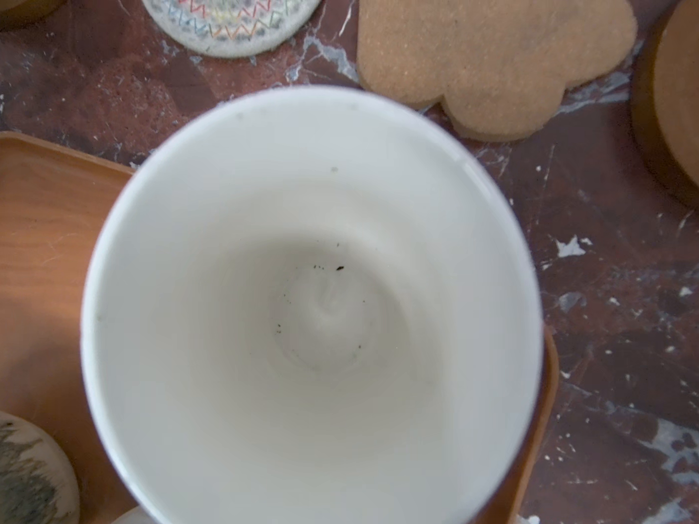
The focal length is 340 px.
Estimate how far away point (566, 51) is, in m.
0.15
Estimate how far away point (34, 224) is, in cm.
18.1
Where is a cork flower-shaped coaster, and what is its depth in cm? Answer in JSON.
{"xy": [484, 56], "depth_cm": 15.4}
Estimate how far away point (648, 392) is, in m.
0.15
